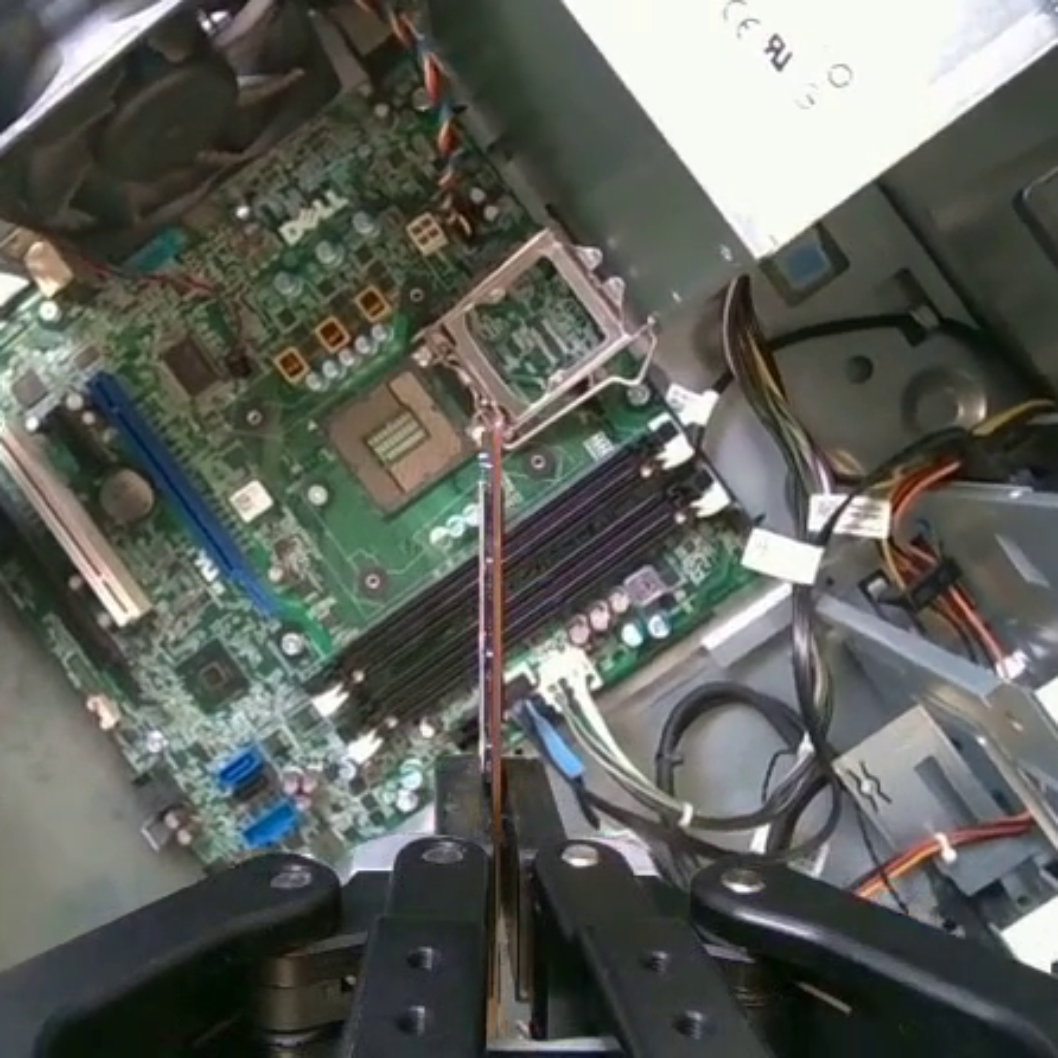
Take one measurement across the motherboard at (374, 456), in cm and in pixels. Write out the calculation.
Real span ≈ 24.3 cm
Edges: (61, 660), (608, 305)
Apparent span = √((608 − 61)² + (660 − 305)²) = 652 px
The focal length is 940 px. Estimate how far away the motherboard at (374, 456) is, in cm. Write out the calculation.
Distance = focal length × real span ÷ apparent span = 940 × 24.3 ÷ 652 = 35.0 cm
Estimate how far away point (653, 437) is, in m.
0.326
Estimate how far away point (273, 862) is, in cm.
11.1
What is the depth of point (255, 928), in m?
0.098
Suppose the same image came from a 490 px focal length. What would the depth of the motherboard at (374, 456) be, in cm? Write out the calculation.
Distance = focal length × real span ÷ apparent span = 490 × 24.3 ÷ 652 = 18.3 cm
